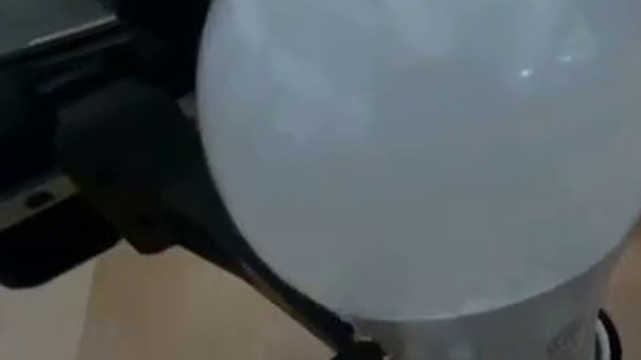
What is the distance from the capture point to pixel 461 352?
0.075 m

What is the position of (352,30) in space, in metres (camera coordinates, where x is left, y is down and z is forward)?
(-0.003, -0.013, 0.064)

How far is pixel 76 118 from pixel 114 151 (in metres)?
0.012

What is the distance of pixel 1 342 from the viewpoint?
1.061ft

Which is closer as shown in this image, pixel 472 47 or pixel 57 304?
pixel 472 47

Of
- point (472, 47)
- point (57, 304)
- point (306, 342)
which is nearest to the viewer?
point (472, 47)

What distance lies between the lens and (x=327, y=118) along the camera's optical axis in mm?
65

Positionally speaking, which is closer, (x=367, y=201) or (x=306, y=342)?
(x=367, y=201)

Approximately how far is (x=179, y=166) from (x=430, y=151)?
0.418 ft

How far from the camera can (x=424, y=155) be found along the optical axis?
6.3 centimetres

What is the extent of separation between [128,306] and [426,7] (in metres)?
0.280

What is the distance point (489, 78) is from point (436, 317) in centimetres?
2.5

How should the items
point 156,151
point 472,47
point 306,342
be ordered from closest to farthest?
1. point 472,47
2. point 156,151
3. point 306,342

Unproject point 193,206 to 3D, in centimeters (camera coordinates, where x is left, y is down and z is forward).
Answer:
(3.1, 0.7, 18.0)

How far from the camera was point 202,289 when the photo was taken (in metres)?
0.309

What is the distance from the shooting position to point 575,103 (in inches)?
2.41

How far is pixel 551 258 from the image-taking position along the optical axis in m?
0.065

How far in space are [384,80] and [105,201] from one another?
14.2 cm

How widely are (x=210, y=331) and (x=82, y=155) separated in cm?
12.4

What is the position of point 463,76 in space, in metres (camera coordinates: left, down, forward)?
(-0.013, -0.009, 0.061)

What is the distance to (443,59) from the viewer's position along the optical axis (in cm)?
6.1

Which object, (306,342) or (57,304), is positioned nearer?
(306,342)

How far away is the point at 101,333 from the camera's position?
0.306 metres
